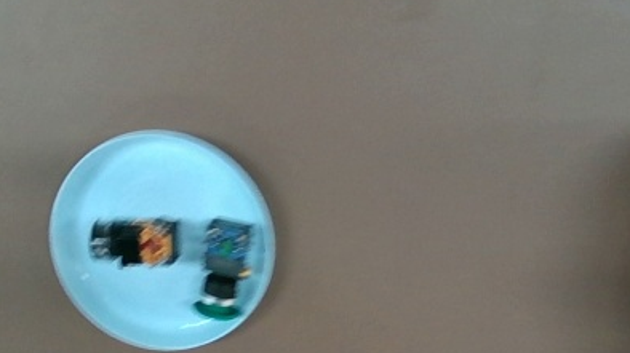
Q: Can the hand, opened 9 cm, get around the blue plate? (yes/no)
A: No.
